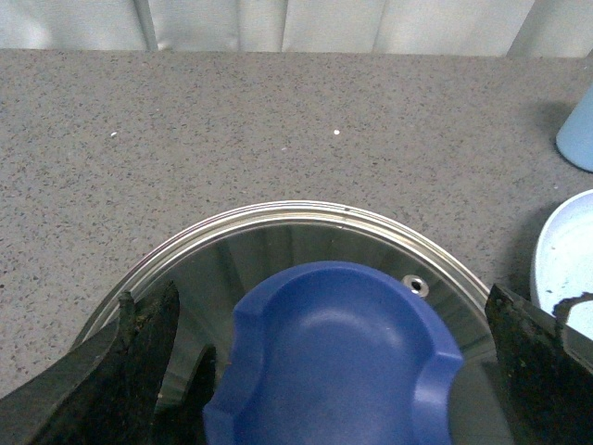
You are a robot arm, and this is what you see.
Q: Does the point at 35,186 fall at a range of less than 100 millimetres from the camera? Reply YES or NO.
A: NO
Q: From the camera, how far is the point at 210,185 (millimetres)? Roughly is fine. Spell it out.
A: Two hundred seventy-five millimetres
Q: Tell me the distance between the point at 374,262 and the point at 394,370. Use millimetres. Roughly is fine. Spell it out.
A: Seventy-six millimetres
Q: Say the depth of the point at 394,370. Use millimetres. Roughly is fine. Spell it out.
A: Eighty-six millimetres
